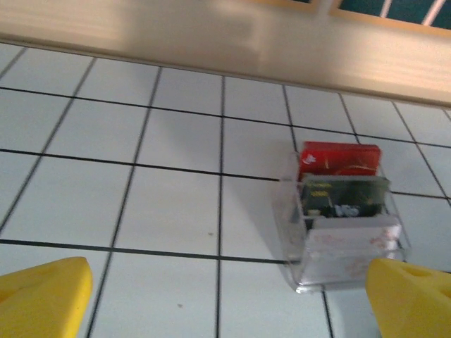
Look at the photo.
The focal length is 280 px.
Q1. Should the robot shift its gripper right or left to close the space between the gripper and the card holder at pixel (329, 253)?
A1. right

Q2. Which way — left or right — should the gripper slide to avoid the red card?
A2. left

Q3. The red card doesn't move. Which direction in the frame, up or down, does the card holder at pixel (329, 253) have to travel to reach it?
A3. up

